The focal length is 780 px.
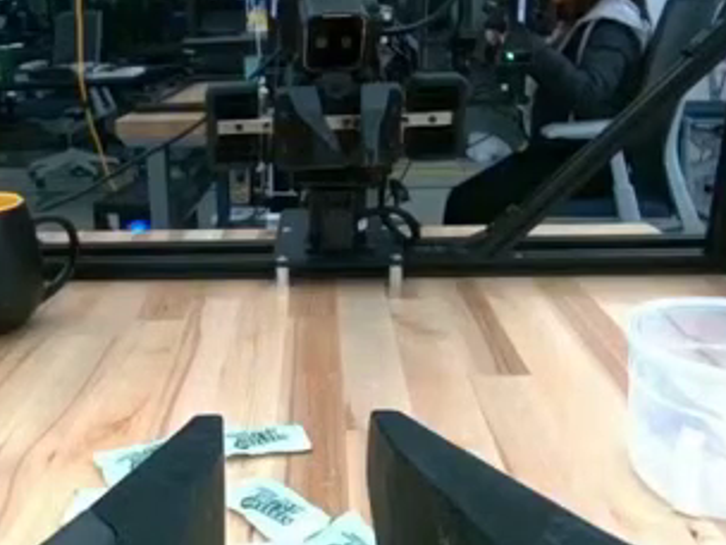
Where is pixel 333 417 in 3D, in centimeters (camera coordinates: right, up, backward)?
(-2.0, -9.2, -49.5)

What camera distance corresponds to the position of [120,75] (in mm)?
3081

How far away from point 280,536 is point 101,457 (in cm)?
13.1

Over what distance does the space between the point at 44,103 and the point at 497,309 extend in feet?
11.557

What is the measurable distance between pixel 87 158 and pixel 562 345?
3438mm

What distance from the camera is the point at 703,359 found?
45.5cm

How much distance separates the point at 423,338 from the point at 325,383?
0.114m

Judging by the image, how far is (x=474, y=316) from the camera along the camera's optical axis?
0.667m

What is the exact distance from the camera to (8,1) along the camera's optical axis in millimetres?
3889

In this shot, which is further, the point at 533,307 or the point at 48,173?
the point at 48,173

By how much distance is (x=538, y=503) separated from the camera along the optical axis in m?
0.079

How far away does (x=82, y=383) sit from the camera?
1.726 feet

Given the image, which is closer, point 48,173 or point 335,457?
point 335,457

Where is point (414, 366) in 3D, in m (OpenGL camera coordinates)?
(0.035, -0.069, -0.570)

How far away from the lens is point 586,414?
1.676 feet

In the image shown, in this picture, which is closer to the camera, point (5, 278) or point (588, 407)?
point (588, 407)

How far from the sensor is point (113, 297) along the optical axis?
694 millimetres

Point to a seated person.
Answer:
[581, 20]
